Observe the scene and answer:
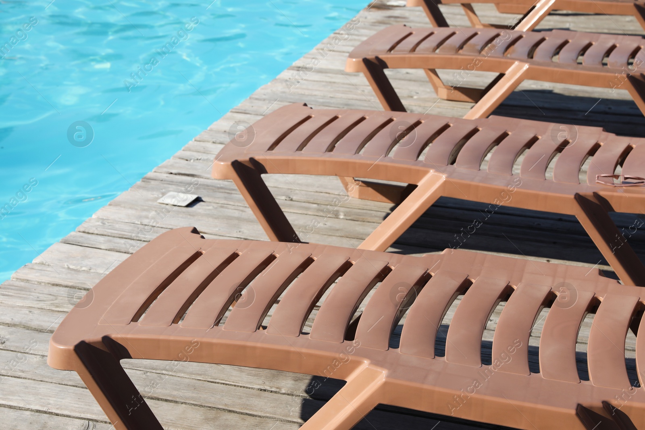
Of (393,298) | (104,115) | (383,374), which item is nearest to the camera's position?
(383,374)

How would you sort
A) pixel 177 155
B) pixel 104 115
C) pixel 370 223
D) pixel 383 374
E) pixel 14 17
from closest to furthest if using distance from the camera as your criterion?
1. pixel 383 374
2. pixel 370 223
3. pixel 177 155
4. pixel 104 115
5. pixel 14 17

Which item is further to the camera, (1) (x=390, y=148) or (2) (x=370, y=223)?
(2) (x=370, y=223)

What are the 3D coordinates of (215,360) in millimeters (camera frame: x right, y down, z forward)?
(-296, 400, 1600)

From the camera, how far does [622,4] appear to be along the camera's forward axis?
4.21 meters

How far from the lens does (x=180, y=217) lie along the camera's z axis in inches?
120

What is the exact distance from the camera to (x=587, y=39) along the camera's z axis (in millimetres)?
3604

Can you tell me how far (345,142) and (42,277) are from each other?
149 cm

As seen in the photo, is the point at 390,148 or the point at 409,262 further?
the point at 390,148

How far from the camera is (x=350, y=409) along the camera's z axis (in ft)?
4.78

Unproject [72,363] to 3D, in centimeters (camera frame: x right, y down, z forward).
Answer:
(-67, 40, 156)

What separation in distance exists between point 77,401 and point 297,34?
726 cm

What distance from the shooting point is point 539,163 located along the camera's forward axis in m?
2.31

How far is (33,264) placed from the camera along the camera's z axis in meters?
2.72

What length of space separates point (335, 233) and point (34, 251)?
2900 millimetres

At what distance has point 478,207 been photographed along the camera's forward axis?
10.2ft

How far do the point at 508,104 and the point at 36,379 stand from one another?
11.4ft

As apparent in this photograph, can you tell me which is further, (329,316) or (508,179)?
(508,179)

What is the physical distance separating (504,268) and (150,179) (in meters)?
2.30

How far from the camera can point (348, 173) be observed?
7.93 ft

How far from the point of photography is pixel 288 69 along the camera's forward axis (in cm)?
493

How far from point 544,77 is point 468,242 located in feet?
3.62

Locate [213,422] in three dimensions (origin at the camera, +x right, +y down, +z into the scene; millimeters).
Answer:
(-363, 692, 1937)
